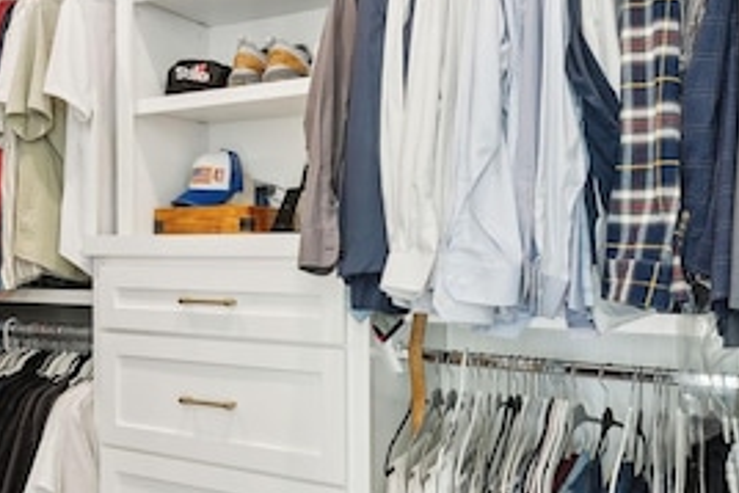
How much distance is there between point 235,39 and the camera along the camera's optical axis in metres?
2.10

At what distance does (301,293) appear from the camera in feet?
5.03

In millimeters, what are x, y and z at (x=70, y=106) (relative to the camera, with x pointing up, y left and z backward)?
(340, 727, -1834)

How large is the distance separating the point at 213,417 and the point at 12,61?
1001 mm

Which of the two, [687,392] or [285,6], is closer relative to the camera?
[687,392]

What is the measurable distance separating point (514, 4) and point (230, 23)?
1.03 metres

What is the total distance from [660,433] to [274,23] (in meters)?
1.34

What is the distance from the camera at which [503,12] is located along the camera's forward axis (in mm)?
1321

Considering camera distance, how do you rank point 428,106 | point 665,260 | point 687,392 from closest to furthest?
point 665,260 < point 428,106 < point 687,392

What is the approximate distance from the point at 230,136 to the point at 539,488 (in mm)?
1202

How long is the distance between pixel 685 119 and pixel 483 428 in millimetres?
707

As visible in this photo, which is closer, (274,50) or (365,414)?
(365,414)

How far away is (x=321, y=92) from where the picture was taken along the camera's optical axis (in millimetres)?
1429

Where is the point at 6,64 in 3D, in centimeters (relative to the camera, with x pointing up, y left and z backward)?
(45, 89, -185)

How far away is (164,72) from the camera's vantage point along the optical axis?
1949 millimetres

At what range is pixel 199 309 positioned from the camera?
5.35 ft

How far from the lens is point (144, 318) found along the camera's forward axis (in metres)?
1.70

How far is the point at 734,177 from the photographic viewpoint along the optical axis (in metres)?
1.09

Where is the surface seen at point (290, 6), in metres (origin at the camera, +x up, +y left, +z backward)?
(0.61, 0.21, -1.98)

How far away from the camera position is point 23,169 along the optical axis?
1902 mm

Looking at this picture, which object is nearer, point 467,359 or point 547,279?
point 547,279

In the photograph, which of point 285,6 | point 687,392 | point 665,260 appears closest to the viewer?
point 665,260

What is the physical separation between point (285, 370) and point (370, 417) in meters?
0.19
